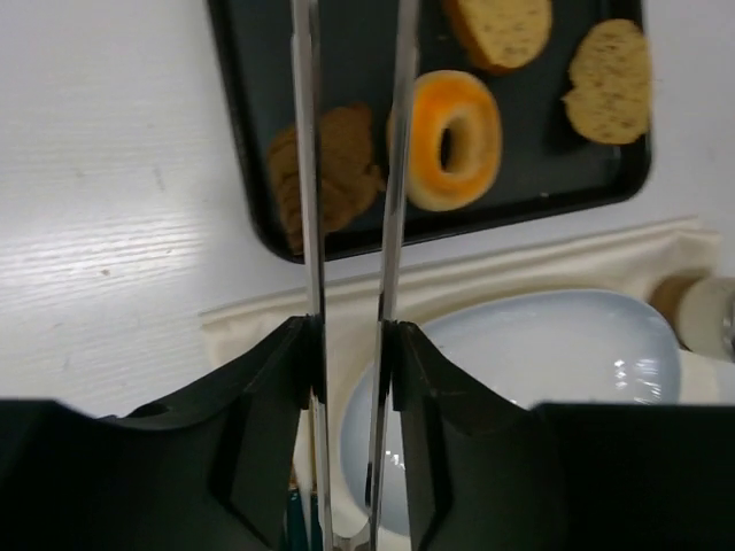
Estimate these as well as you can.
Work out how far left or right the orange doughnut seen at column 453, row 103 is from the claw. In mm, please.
62 right
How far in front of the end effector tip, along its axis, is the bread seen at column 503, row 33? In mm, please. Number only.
266
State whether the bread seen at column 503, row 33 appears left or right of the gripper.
right
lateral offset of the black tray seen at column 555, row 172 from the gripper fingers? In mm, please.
163 right
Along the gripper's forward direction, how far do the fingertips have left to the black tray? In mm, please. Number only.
231
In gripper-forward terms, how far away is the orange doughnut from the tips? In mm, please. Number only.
205
